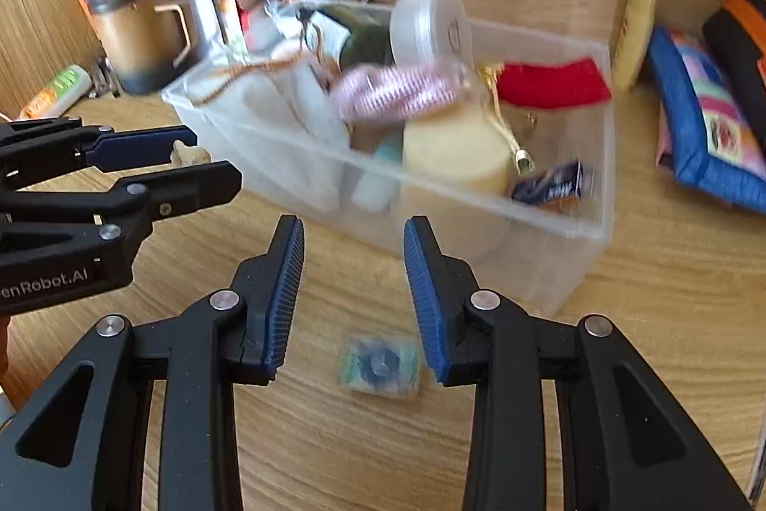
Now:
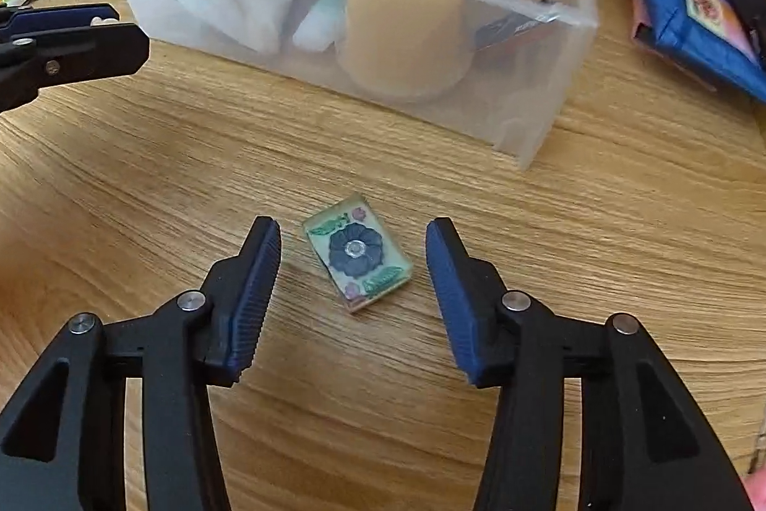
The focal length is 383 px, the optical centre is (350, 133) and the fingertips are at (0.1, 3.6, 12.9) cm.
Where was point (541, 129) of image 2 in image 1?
[564, 294]
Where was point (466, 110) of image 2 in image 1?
[507, 268]
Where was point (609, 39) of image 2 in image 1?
[634, 169]
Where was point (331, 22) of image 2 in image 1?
[386, 184]
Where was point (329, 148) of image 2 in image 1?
[386, 305]
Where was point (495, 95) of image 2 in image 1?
[533, 254]
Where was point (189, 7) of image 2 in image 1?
[256, 165]
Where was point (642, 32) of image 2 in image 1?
[665, 160]
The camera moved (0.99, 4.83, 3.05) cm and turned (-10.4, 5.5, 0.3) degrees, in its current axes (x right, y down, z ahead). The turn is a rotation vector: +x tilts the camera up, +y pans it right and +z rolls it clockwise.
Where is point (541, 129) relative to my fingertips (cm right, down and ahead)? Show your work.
In image 1: (564, 294)
Lens distortion: too large to triangulate
Estimated depth ≈ 13.7 cm
Right of the camera ≈ 7.5 cm
Down from the camera ≈ -0.1 cm
From the fingertips = (right, down, depth) - fingertips = (7.5, -0.1, 13.7) - (0.1, 3.6, 12.9) = (7.4, -3.7, 0.8) cm
If I closed now, would that point be between the fingertips? no
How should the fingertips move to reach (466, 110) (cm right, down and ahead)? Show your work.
In image 1: (507, 268)
Lens distortion: too large to triangulate
Estimated depth ≈ 15.4 cm
Right of the camera = (x - centre x) × depth / focal length = (466 - 350) × 15.4 / 383 = 4.7 cm
Down from the camera = (y - centre y) × depth / focal length = (110 - 133) × 15.4 / 383 = -0.9 cm
From the fingertips = (right, down, depth) - fingertips = (4.7, -0.9, 15.4) - (0.1, 3.6, 12.9) = (4.6, -4.5, 2.5) cm
If I closed now, would that point be between the fingertips? no
